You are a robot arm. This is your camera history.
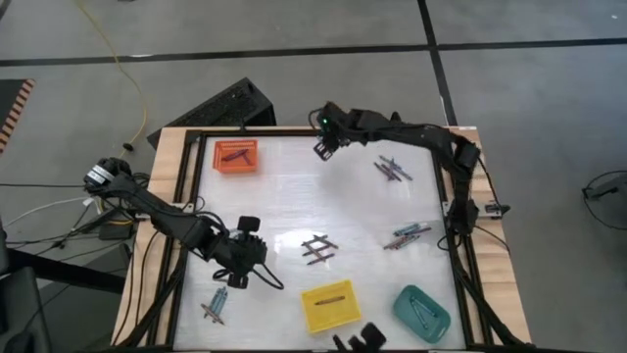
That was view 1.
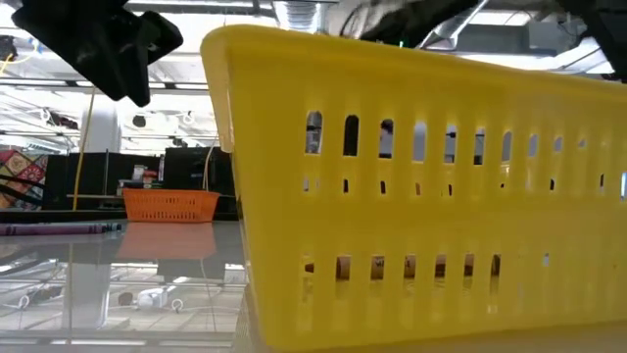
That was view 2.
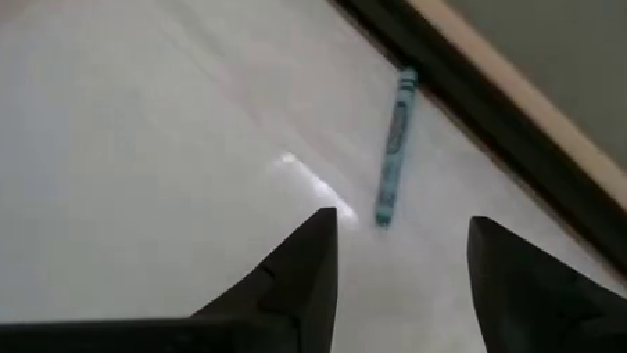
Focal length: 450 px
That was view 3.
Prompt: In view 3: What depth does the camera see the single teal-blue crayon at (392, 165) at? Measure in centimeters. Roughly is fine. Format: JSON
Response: {"value_cm": 25}

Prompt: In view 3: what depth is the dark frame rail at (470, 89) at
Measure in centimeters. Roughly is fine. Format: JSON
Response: {"value_cm": 24}

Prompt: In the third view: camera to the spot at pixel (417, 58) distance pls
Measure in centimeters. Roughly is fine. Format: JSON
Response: {"value_cm": 25}

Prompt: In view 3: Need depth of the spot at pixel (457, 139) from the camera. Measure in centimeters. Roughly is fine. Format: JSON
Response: {"value_cm": 25}

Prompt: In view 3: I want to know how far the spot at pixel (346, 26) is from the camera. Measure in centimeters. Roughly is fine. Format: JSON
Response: {"value_cm": 27}

